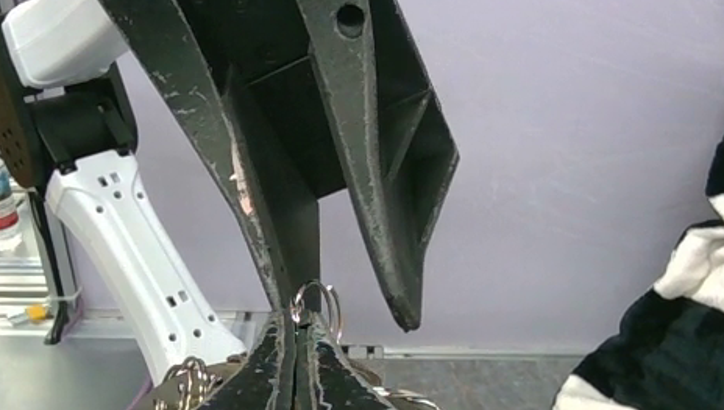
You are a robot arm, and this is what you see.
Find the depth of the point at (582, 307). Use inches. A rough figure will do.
about 32 in
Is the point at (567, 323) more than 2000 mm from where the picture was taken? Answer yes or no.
no
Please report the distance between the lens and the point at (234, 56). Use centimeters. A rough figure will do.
about 21 cm
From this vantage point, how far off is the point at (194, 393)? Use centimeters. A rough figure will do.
about 45 cm
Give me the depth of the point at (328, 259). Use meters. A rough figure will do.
about 0.79 m
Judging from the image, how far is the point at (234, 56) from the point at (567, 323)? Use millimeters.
about 700 mm
